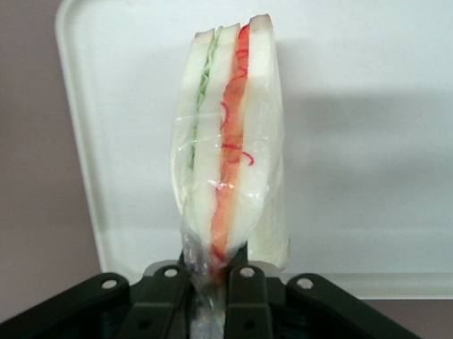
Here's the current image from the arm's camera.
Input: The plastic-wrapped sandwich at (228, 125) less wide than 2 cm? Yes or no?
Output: no
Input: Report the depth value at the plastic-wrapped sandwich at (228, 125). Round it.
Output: 15 cm
